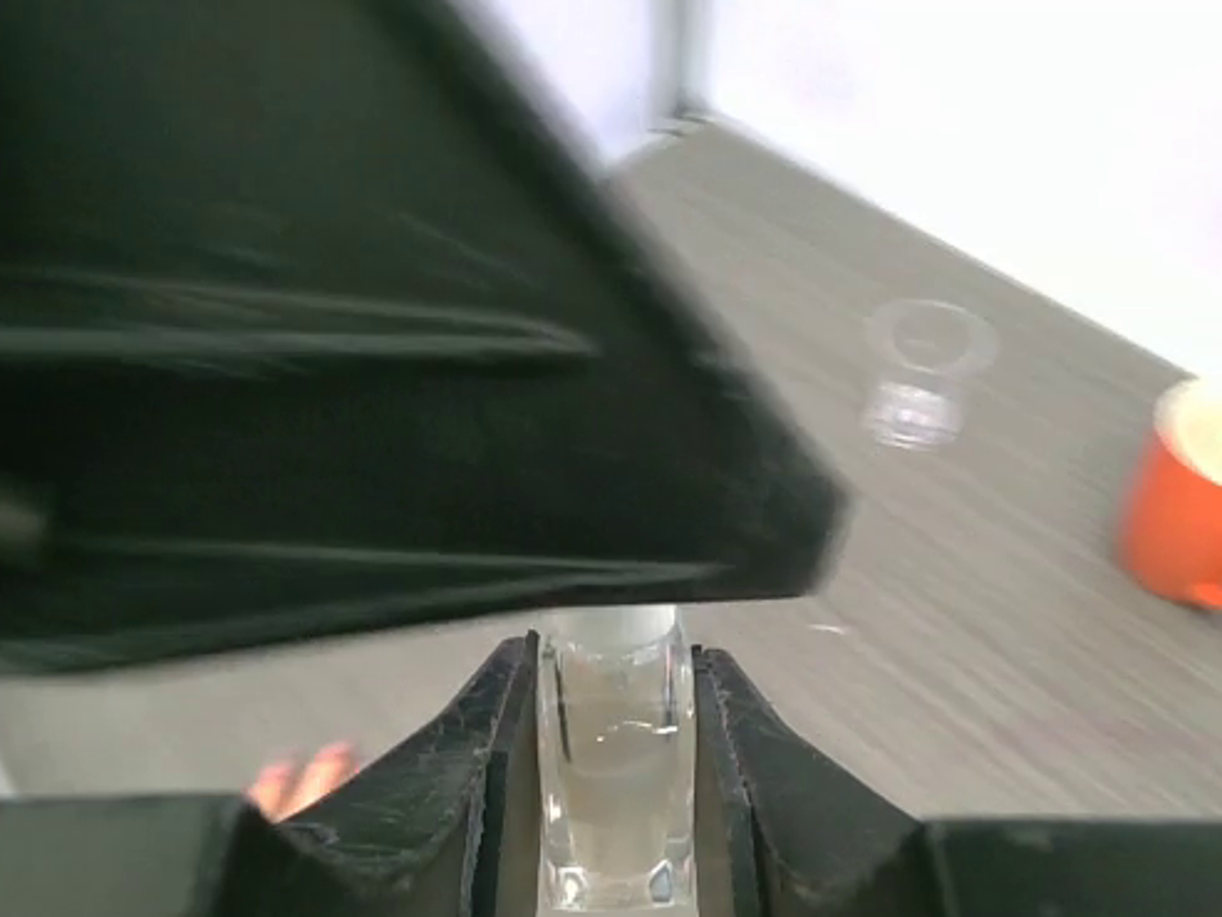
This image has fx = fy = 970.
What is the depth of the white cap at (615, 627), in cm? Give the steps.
True span: about 1.6 cm
Opposite edges: (551, 631), (675, 625)
Span in pixels = sqrt((675 - 551)^2 + (631 - 625)^2) = 124 px
Depth = focal length * true span / span in pixels = 970 * 1.6 / 124 = 12.5 cm
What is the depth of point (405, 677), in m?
0.515
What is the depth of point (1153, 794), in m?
0.463
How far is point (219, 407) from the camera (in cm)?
7.4
